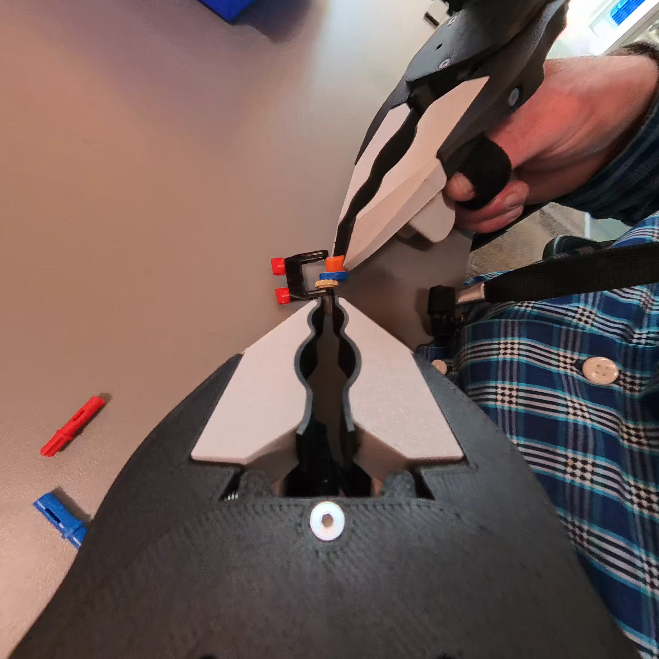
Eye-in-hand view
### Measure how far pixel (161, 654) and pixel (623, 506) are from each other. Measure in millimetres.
129 mm

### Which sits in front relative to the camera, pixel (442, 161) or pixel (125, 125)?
pixel (442, 161)

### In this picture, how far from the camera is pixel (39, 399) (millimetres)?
108 mm

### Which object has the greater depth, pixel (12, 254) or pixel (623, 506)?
pixel (12, 254)

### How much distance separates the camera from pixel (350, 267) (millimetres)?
150 mm

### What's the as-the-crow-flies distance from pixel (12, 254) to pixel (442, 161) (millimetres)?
190 mm

